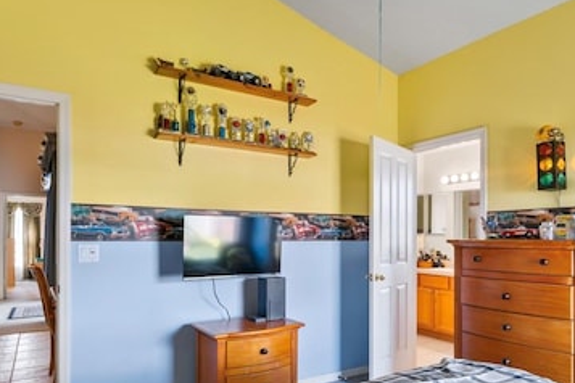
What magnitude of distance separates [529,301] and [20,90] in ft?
10.5

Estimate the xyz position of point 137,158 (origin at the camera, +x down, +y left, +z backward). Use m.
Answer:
(-0.20, 0.97, -3.04)

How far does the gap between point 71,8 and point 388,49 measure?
2403 mm

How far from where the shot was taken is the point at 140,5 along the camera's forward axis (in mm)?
3131

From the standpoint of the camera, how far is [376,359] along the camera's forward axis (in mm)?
3321

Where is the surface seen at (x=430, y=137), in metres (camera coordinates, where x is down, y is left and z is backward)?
(-0.46, -1.28, -3.88)

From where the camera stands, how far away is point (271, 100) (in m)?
3.57

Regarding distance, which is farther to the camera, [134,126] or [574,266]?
[134,126]

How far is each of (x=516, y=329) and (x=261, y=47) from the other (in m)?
2.70

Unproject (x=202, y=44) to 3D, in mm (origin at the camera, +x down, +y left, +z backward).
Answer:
(-1030, 591, -3322)

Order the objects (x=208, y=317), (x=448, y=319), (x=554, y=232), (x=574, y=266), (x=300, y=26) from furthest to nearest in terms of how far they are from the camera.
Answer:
(x=448, y=319)
(x=300, y=26)
(x=208, y=317)
(x=554, y=232)
(x=574, y=266)

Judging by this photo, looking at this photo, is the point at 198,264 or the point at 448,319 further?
the point at 448,319

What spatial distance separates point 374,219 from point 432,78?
1435 millimetres

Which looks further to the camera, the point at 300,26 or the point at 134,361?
the point at 300,26

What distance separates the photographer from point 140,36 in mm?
3115

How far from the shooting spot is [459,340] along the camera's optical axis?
9.11 ft

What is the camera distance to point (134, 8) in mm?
3109

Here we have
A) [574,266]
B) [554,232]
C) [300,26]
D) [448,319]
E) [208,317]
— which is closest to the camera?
[574,266]

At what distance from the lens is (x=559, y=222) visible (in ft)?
8.76

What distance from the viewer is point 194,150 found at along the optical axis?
10.6 ft

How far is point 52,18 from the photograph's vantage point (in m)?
2.87

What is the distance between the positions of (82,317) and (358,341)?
225cm

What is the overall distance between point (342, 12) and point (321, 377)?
2.97m
